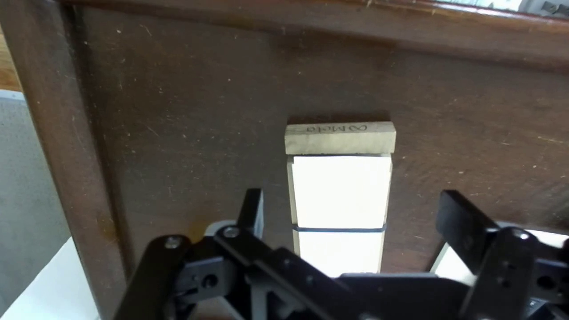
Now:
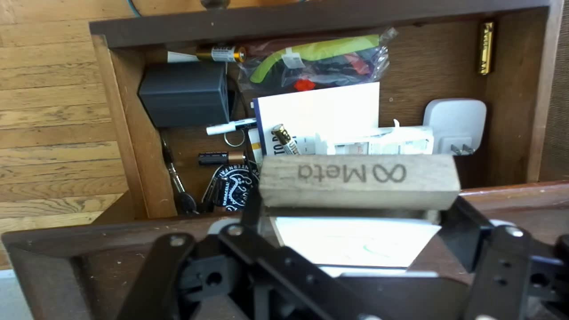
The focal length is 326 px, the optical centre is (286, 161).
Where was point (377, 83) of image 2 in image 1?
out of view
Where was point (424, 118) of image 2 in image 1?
out of view
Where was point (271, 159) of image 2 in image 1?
moved
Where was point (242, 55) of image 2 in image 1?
out of view
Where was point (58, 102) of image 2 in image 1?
out of view
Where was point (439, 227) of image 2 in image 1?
moved
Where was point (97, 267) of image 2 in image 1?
[92, 31]
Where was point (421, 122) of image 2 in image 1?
out of view
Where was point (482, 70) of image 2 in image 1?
out of view
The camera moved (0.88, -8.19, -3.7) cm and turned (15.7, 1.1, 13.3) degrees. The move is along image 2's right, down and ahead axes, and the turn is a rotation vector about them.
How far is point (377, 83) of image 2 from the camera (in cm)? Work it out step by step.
Match in image 1: out of view, so can't triangulate
Depth ≈ 32.7 cm
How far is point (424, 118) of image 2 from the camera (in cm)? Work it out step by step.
Match in image 1: out of view, so can't triangulate
Depth ≈ 34.6 cm
